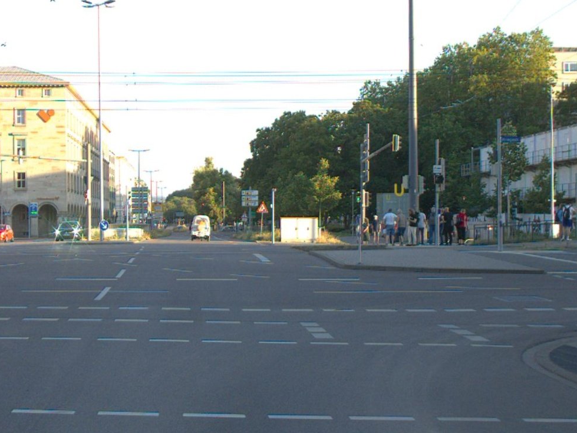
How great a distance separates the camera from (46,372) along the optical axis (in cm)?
948

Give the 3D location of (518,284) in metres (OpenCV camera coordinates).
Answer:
(4.96, 1.41, 21.13)

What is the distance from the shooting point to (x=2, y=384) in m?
8.70

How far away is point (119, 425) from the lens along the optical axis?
23.8 feet

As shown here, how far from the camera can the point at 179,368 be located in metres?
10.1

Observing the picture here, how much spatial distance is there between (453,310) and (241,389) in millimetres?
8202

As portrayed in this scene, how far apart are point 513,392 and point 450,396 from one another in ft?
2.14

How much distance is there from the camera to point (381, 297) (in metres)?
18.5

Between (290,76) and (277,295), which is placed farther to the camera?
(290,76)

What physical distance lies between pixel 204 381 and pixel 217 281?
13.0 meters

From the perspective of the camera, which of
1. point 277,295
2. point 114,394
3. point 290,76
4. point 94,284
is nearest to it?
point 114,394

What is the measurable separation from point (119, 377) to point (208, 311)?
6.54m

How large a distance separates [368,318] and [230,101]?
21947mm

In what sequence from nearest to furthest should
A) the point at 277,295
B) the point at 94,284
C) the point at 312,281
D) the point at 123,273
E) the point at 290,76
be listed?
the point at 277,295 < the point at 94,284 < the point at 312,281 < the point at 123,273 < the point at 290,76

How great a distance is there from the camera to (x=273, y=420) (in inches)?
302

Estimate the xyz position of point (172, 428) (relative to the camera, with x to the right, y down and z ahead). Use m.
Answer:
(-0.90, 1.57, 7.35)

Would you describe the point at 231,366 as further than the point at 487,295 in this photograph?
No

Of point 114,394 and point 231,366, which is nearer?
point 114,394

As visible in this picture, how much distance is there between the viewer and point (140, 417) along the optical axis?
752cm

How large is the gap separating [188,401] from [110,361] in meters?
2.27

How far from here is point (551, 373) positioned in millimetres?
10364

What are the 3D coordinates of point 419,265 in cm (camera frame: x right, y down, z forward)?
(349, 124, 2588)

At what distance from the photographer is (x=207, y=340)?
12199 millimetres
